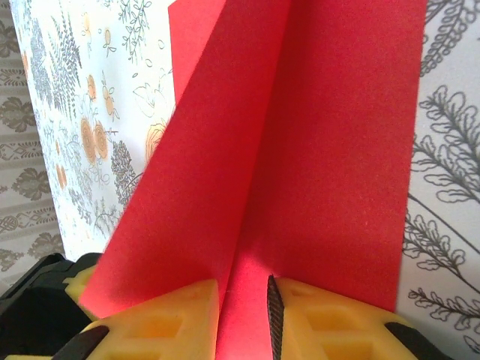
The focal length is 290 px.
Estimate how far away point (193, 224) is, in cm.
8.4
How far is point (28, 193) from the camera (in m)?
0.600
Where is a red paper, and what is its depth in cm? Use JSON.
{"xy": [324, 195], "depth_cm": 7.7}
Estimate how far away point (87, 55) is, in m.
0.210
